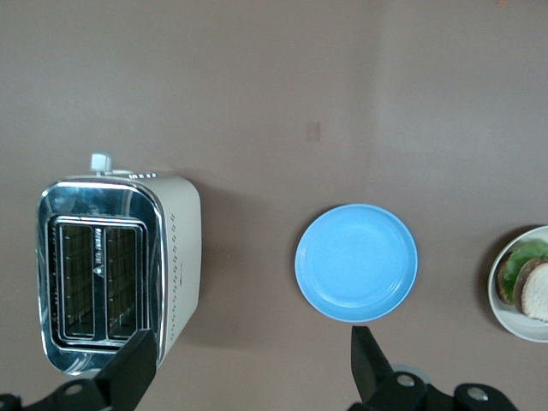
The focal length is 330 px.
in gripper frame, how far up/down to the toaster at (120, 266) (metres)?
down 0.033 m

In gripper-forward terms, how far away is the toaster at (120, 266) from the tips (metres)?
about 0.254 m

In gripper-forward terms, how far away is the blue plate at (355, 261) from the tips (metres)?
about 0.387 m

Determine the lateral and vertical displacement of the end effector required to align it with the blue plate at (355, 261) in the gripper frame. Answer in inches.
right 5.6 in / down 2.3 in

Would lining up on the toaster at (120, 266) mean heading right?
nope

